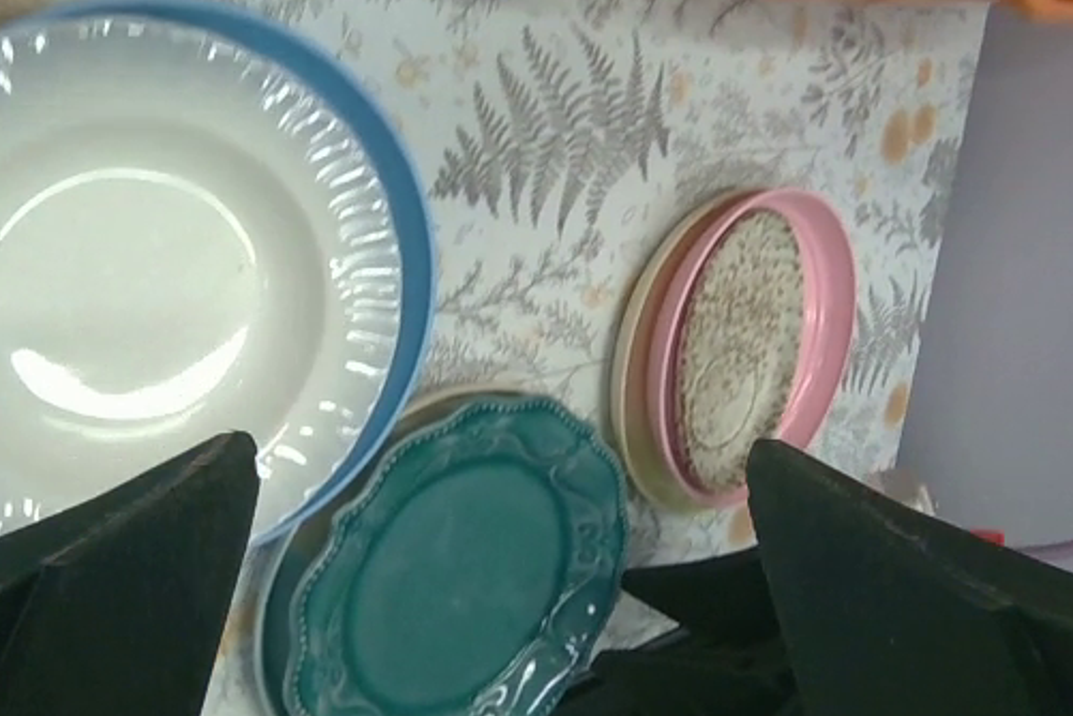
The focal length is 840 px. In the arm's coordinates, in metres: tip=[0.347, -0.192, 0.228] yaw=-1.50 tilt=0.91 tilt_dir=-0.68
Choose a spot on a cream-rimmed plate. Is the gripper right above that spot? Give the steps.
Cream-rimmed plate: pixel (118, 243)
Spot straight below the gripper: (126, 291)
Error right in the picture ≈ -0.001 m
Error up in the picture ≈ 0.017 m
Picture right, in the arm's axes = (cos(yaw), sin(yaw)) = (cos(-1.50), sin(-1.50)) = (0.071, -0.997)
Picture up, in the arm's axes = (-sin(yaw), cos(yaw)) = (0.997, 0.071)
Move = error right × picture right + error up × picture up = -0.001 × (0.071, -0.997) + 0.017 × (0.997, 0.071) = (0.017, 0.002) m
Target = tip + move = (0.347, -0.192) + (0.017, 0.002) = (0.364, -0.190) m
Length of the move = √(0.017² + 0.002²) = 0.017 m
Lined up (within 0.02 m)? 0.017 < 0.02, so yes
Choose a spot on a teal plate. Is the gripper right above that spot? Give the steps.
Teal plate: pixel (455, 601)
Spot straight below the gripper: (126, 291)
Error right in the picture ≈ 0.135 m
Error up in the picture ≈ -0.171 m
Picture right, in the arm's axes = (cos(yaw), sin(yaw)) = (cos(-1.50), sin(-1.50)) = (0.071, -0.997)
Picture up, in the arm's axes = (-sin(yaw), cos(yaw)) = (0.997, 0.071)
Move = error right × picture right + error up × picture up = 0.135 × (0.071, -0.997) + (-0.171) × (0.997, 0.071) = (-0.161, -0.147) m
Target = tip + move = (0.347, -0.192) + (-0.161, -0.147) = (0.186, -0.339) m
Length of the move = √((-0.161)² + (-0.147)²) = 0.218 m
Lined up (within 0.02 m)? 0.218 ≥ 0.02, so no
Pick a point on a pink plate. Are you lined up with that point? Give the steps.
Pink plate: pixel (821, 239)
Spot straight below the gripper: (126, 291)
Error right in the picture ≈ 0.404 m
Error up in the picture ≈ -0.011 m, ignoring height (the point only appears above the landing spot because of the viewpoint)
Picture right, in the arm's axes = (cos(yaw), sin(yaw)) = (cos(-1.50), sin(-1.50)) = (0.071, -0.997)
Picture up, in the arm's axes = (-sin(yaw), cos(yaw)) = (0.997, 0.071)
Move = error right × picture right + error up × picture up = 0.404 × (0.071, -0.997) + (-0.011) × (0.997, 0.071) = (0.018, -0.404) m
Target = tip + move = (0.347, -0.192) + (0.018, -0.404) = (0.365, -0.596) m
Length of the move = √(0.018² + (-0.404)²) = 0.404 m
Lined up (within 0.02 m)? 0.404 ≥ 0.02, so no
